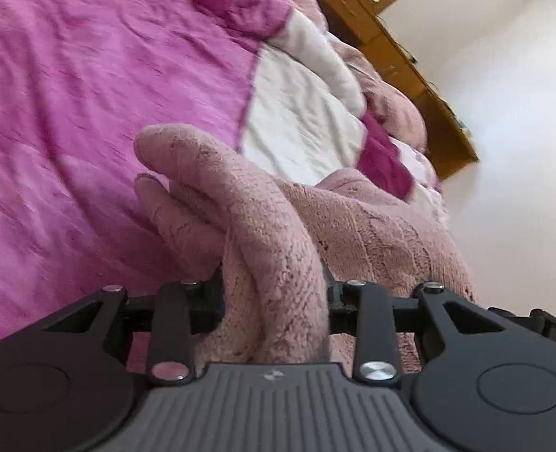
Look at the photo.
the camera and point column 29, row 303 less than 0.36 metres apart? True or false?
true

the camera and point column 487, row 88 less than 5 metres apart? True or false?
true

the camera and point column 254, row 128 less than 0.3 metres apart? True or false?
false

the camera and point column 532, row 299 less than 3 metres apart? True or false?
true

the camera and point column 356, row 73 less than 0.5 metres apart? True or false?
false

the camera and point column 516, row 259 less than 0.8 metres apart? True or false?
false

